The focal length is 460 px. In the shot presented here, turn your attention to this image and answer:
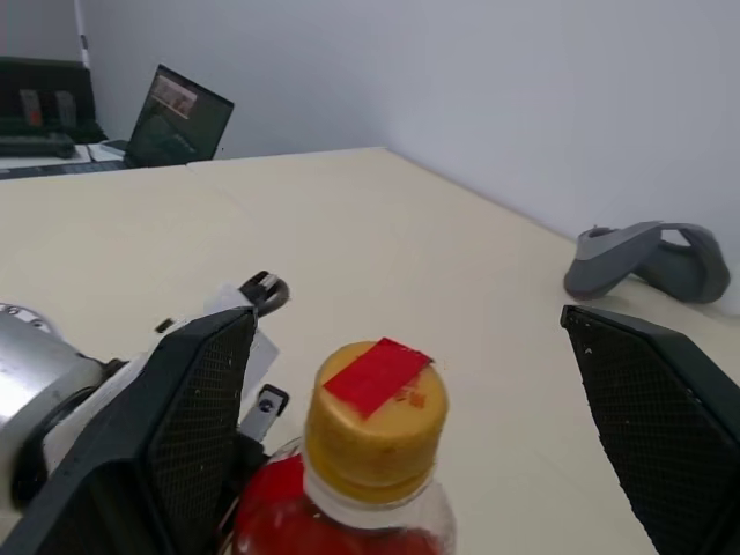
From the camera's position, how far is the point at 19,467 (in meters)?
0.154

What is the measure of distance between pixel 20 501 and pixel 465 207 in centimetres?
63.2

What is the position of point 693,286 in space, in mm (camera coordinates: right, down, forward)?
(383, 9, 526)

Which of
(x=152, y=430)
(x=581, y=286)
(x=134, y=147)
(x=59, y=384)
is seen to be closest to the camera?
(x=152, y=430)

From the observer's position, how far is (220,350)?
0.266 ft

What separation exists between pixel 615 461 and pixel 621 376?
0.055 feet

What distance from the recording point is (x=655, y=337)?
0.077 m

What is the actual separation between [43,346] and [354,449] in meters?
0.153

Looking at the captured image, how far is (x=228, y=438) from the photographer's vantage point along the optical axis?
8.4 cm

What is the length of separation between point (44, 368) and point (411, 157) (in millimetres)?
752

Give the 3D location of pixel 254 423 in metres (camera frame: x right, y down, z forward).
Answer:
(-0.048, 0.064, 0.200)

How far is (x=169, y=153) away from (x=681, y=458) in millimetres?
981

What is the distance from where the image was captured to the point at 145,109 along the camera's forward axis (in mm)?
960

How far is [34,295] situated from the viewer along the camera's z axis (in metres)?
0.366

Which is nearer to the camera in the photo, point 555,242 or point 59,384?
point 59,384

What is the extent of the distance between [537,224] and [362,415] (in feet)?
2.186

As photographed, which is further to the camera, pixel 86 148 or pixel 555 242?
pixel 86 148

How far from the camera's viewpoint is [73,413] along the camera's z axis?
6.24 inches

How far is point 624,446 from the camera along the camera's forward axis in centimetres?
8.0

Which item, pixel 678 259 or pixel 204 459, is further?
pixel 678 259

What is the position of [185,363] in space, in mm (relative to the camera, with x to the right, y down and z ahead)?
(-28, 13, 70)

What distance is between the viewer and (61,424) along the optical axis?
15.6 cm

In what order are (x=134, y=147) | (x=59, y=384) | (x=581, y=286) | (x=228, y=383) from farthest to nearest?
1. (x=134, y=147)
2. (x=581, y=286)
3. (x=59, y=384)
4. (x=228, y=383)
